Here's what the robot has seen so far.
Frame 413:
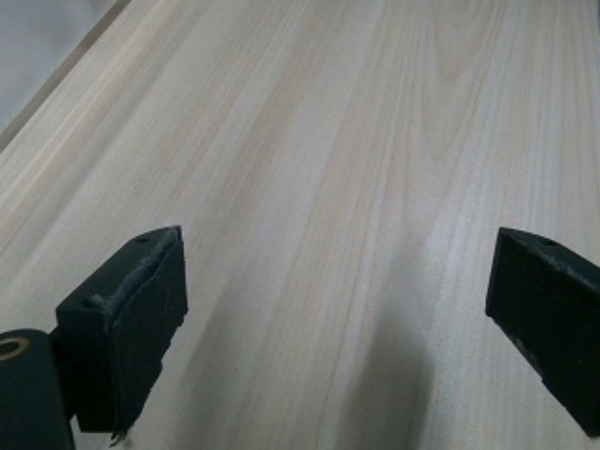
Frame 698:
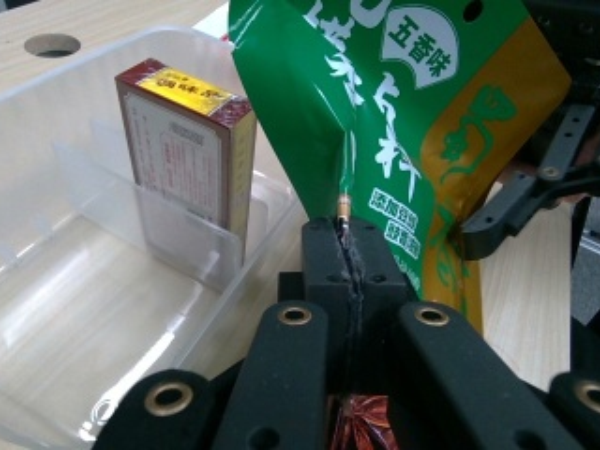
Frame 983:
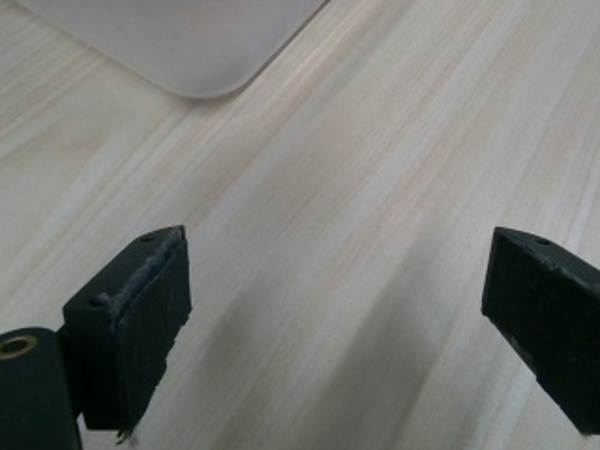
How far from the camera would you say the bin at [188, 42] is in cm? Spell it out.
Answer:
Sixteen centimetres
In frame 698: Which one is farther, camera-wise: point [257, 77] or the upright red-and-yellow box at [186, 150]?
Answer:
The upright red-and-yellow box at [186, 150]
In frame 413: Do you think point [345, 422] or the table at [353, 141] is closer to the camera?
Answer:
Point [345, 422]
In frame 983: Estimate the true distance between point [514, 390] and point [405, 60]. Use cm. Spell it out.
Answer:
Thirteen centimetres
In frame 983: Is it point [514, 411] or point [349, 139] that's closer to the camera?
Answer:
Point [514, 411]
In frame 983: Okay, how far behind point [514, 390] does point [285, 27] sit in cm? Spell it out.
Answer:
Five centimetres
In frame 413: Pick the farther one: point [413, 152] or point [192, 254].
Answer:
Point [413, 152]
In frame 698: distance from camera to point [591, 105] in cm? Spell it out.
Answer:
Eighteen centimetres
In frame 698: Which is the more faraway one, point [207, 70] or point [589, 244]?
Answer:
Point [589, 244]
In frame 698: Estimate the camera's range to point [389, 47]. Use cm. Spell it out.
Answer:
Thirteen centimetres
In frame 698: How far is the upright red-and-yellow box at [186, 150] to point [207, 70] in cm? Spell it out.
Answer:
Thirteen centimetres
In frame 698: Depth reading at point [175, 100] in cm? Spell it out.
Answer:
Sixteen centimetres
